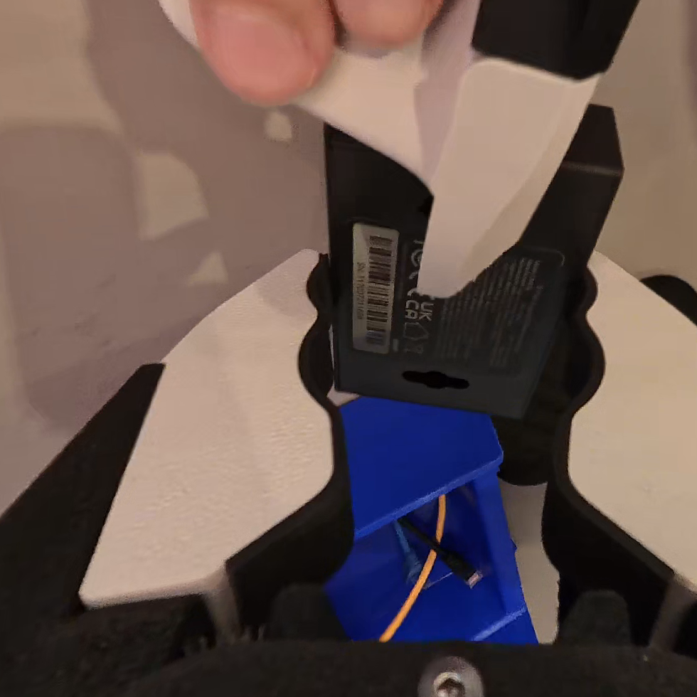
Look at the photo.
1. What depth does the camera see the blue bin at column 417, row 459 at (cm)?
approx. 27.3 cm
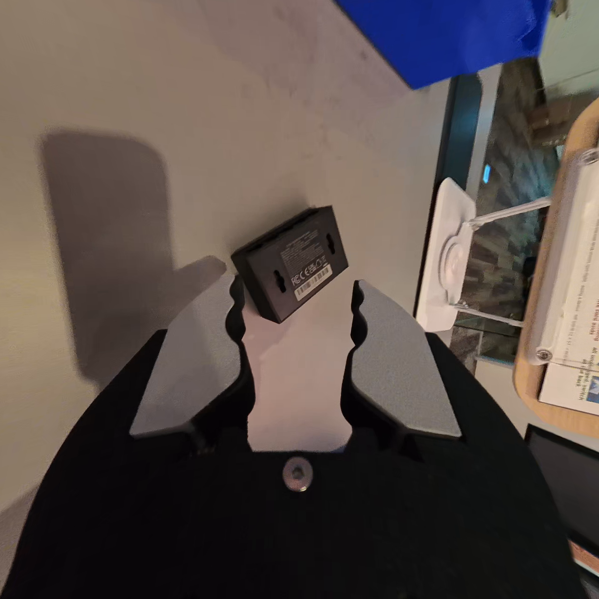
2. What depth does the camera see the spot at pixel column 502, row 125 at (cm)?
approx. 276.1 cm
